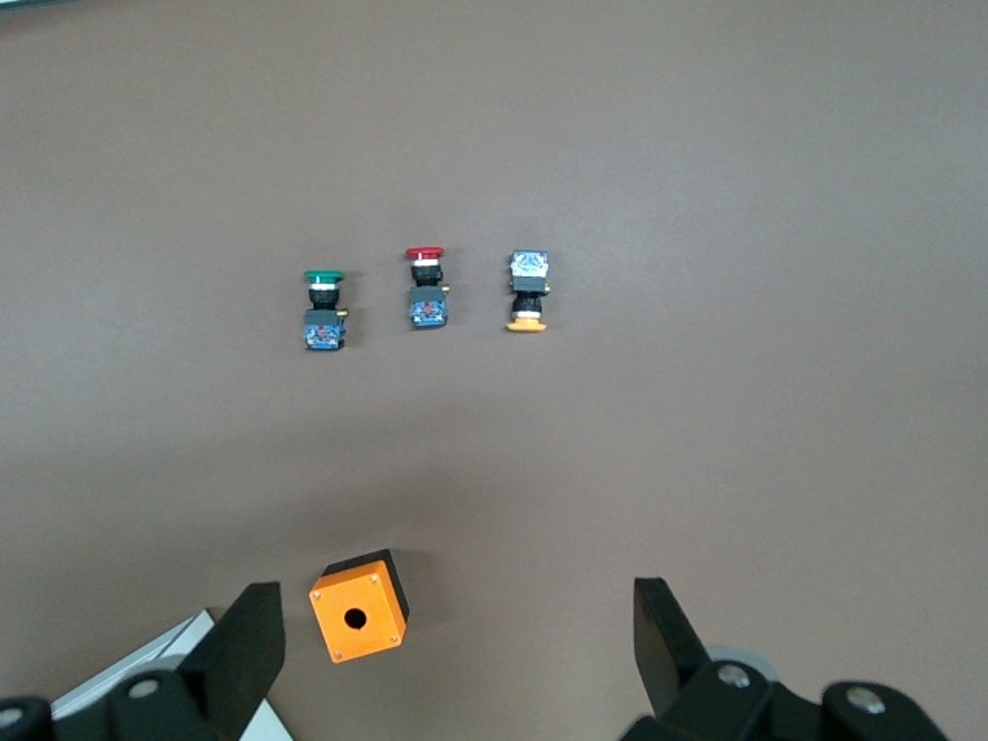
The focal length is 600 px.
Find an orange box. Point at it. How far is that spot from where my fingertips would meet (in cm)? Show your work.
Where the fingertips would meet: pixel (458, 590), depth ≈ 16.4 cm
Orange box: pixel (358, 598), depth ≈ 58.0 cm
Ahead = object depth − fingertip depth = 58.0 − 16.4 = 41.6 cm
Right of the fingertips ≈ -12.4 cm
Down from the fingertips ≈ 16.0 cm
Straight-line distance = √(ahead² + right² + down²) = √(41.6² + (-12.4)² + 16.0²) = 46.3 cm
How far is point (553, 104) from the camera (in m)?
0.589
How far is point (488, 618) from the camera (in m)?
0.648
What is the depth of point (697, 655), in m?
0.115
